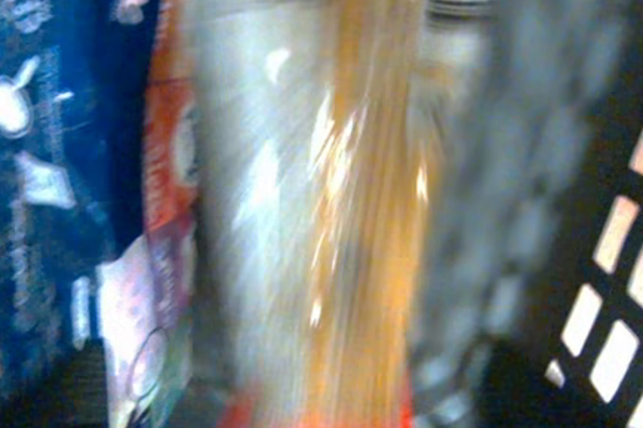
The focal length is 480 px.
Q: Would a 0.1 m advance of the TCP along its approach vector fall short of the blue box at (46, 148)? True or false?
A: False
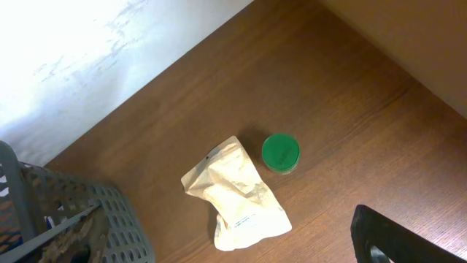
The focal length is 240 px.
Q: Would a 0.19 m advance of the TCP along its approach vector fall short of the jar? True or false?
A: True
